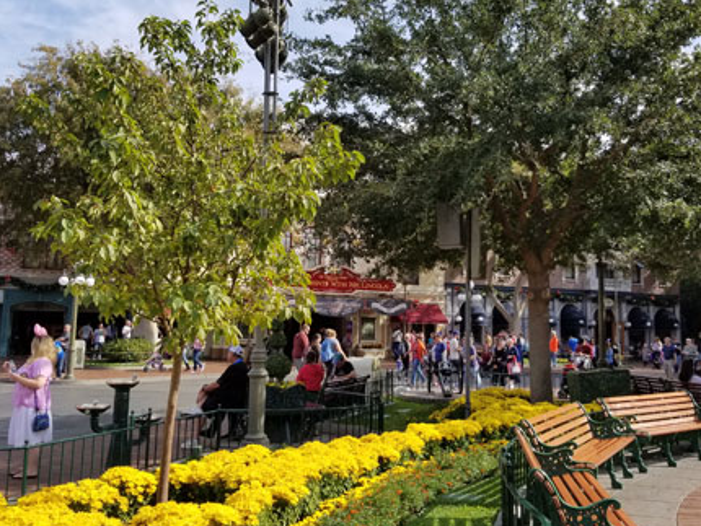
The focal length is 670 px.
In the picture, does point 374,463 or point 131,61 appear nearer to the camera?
point 131,61

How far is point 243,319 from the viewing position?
5.87 m

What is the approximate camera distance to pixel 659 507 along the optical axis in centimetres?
662

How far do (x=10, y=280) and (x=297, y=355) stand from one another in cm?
2298

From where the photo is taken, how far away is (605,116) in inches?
375

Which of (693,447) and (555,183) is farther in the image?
(555,183)

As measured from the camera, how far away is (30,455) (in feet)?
27.4

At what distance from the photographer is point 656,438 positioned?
8.70 metres

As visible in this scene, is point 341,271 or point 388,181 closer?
point 388,181

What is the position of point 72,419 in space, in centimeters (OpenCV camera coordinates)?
(-552, 310, 1361)

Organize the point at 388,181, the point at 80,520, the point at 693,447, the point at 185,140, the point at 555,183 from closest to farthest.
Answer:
the point at 80,520 < the point at 185,140 < the point at 693,447 < the point at 388,181 < the point at 555,183

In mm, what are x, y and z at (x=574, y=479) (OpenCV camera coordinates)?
(1882, 1814, 5676)

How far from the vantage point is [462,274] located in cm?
3767

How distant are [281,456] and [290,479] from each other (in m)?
0.84

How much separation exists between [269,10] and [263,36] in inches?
12.9

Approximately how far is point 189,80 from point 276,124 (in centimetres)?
125

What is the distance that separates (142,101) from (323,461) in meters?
3.86

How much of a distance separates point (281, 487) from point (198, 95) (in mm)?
3533

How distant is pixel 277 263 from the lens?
225 inches

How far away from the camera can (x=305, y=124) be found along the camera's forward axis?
13.1 m

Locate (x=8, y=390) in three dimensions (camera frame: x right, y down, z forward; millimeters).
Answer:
(-9770, 3618, 19600)

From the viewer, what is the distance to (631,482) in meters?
7.70

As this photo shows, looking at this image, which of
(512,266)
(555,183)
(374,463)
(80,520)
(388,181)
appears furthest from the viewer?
(512,266)
